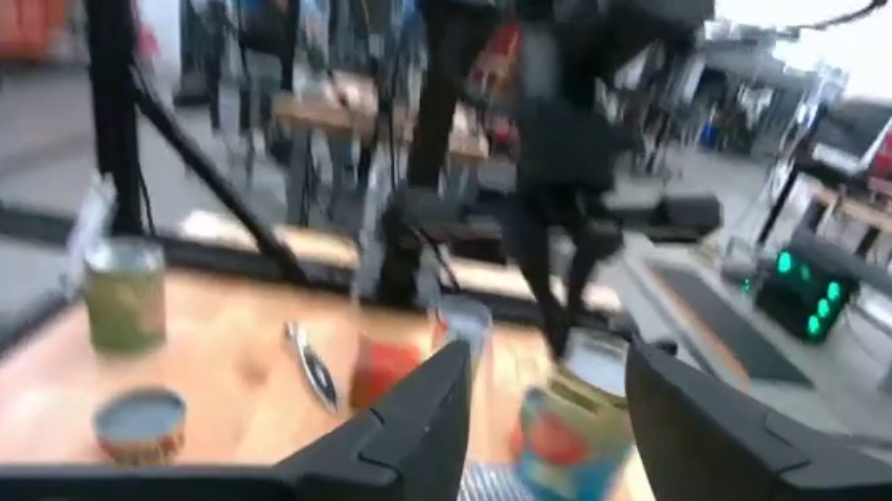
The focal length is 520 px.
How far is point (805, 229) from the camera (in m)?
3.621
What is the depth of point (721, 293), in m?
3.796
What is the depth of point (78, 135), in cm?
286.3
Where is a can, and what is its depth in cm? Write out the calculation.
Location: (123, 260)
Endpoints: (124, 239), (124, 352)
Apparent size = 352 - 239 = 113 px
Physical size ≈ 11.5 cm
Distance from the camera = focal length · physical size / apparent size = 520 · 11.5 / 113 = 52.9 cm
